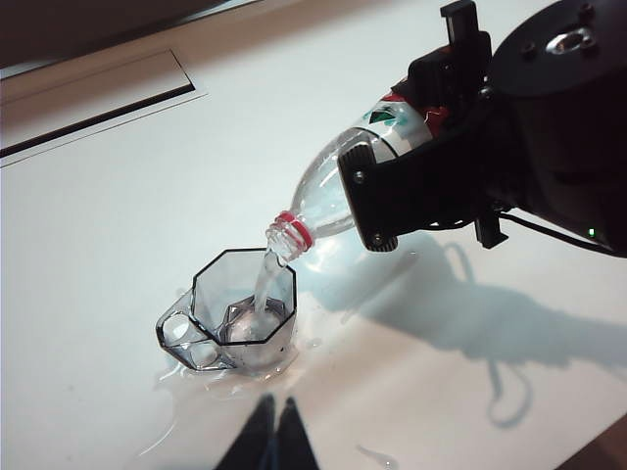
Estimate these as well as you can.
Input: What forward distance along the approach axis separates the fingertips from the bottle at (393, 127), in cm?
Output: Roughly 21.5 centimeters
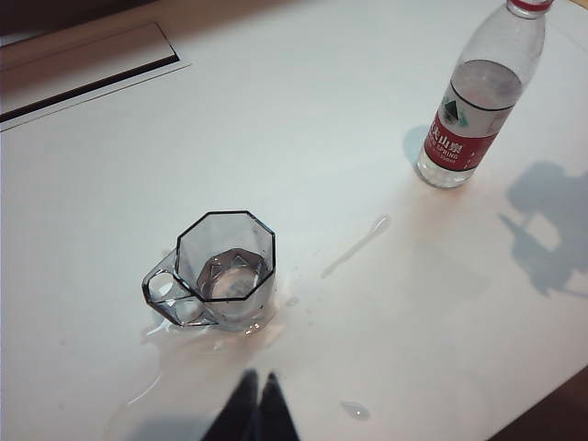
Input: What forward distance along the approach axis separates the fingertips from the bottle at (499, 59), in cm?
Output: Roughly 30.0 centimeters
